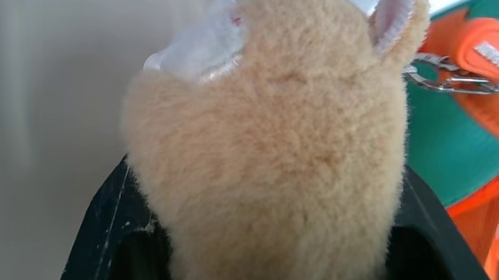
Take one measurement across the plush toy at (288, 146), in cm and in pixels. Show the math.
True size ≈ 5.1 cm
Endpoints: (126, 146), (404, 146)
Size in the image = 404 - 126 = 278 px
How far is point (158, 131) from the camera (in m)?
0.063
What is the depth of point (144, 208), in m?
0.065
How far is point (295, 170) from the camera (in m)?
0.057
